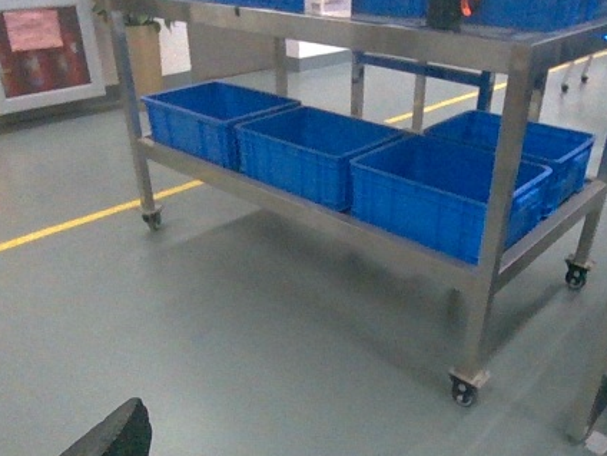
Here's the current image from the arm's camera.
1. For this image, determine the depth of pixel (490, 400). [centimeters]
approximately 146.9 centimeters
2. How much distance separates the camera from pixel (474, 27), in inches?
approximately 51.2 inches
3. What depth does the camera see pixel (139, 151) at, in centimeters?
approximately 222.3 centimeters
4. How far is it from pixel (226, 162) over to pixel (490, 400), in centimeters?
approximately 108.2 centimeters
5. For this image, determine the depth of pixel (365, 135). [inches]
approximately 73.9 inches
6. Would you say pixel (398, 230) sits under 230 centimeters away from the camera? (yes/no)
yes
